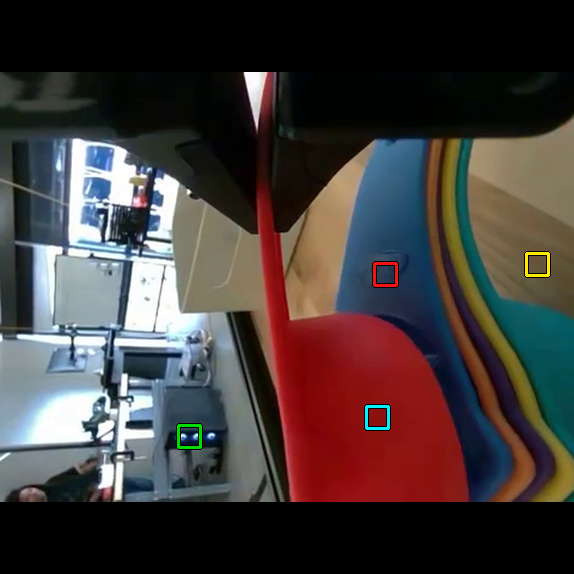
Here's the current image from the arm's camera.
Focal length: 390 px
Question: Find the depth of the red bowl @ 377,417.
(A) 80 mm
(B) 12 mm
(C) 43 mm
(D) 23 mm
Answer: (A)

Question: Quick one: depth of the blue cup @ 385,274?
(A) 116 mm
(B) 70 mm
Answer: (A)

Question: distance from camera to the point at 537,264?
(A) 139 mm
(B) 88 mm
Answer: (A)

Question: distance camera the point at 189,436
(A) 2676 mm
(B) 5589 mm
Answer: (A)

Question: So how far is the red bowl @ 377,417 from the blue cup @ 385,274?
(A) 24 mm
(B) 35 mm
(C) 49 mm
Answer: (C)

